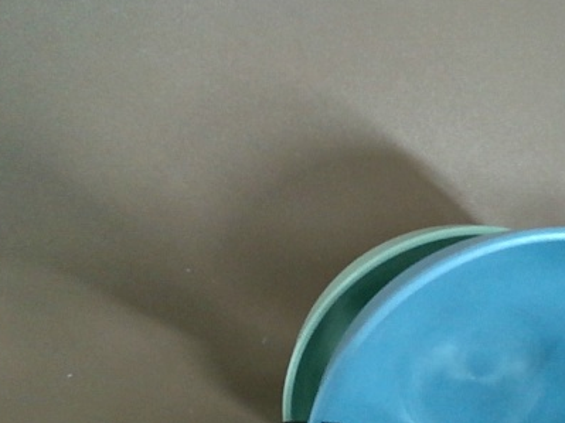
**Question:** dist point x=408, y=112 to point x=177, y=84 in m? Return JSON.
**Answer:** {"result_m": 0.091}

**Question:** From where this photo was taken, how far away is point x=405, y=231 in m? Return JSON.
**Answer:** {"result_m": 0.235}

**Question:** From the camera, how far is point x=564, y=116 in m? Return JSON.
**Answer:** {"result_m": 0.229}

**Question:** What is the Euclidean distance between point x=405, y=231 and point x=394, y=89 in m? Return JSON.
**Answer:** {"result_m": 0.059}

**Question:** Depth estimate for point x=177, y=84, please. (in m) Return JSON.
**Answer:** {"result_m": 0.220}

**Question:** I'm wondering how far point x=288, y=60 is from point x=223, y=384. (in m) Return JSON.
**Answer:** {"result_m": 0.141}

